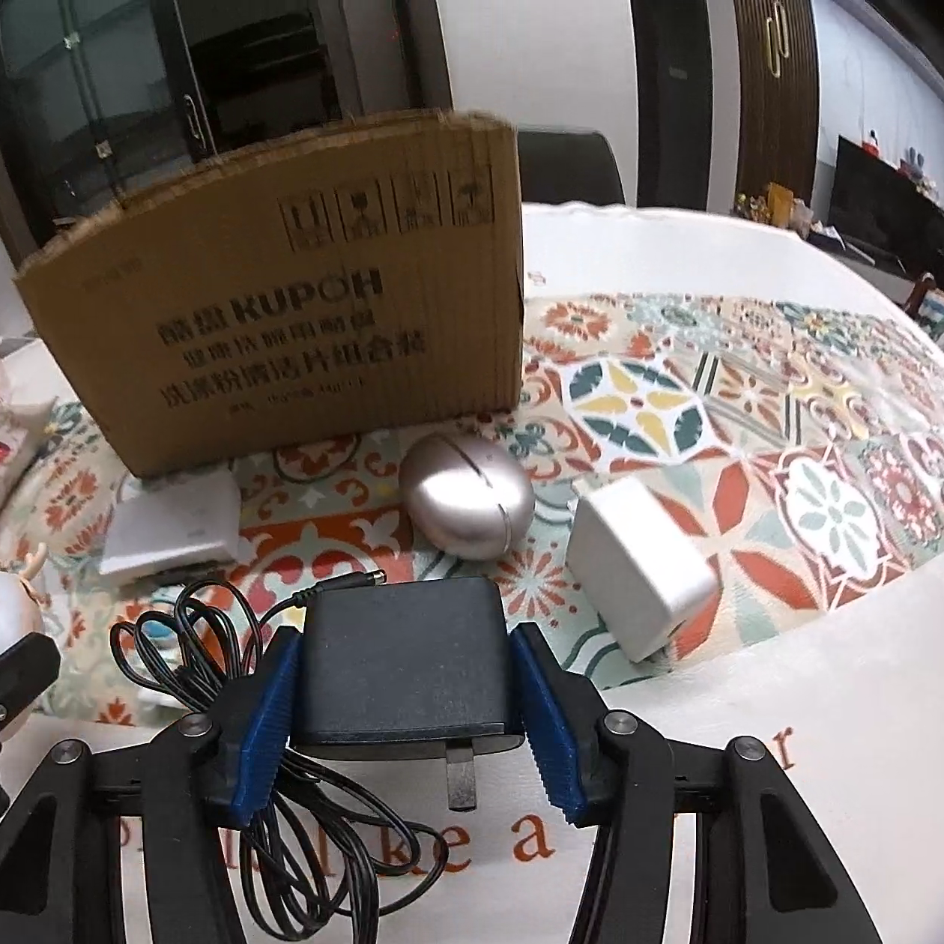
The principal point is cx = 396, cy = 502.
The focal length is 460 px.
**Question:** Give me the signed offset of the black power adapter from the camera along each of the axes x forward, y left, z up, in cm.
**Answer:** (9.9, 0.0, -3.3)

